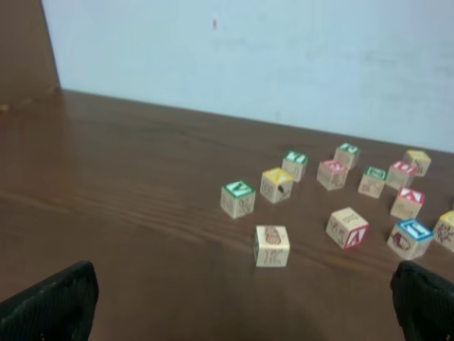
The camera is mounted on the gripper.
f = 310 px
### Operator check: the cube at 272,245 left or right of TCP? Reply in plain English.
My answer: right.

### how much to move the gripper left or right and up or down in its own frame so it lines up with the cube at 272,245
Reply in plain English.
It's 30 mm right and 121 mm down in the gripper's frame.

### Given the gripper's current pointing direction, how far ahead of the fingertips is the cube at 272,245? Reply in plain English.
Around 161 mm forward.

